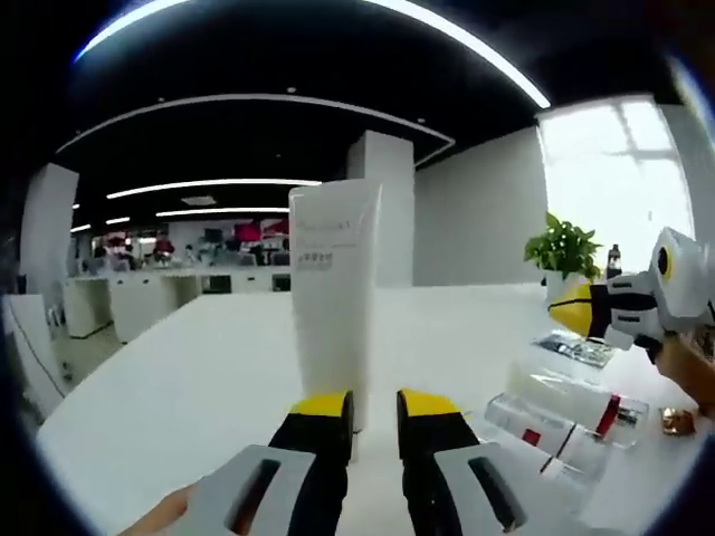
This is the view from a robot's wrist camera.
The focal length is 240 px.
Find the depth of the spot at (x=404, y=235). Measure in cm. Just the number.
301

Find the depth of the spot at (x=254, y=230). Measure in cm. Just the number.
446

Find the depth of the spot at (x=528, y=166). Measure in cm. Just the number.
205

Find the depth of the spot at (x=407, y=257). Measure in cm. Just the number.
306

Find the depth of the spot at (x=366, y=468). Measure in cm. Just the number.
13

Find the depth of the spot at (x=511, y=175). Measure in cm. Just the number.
231

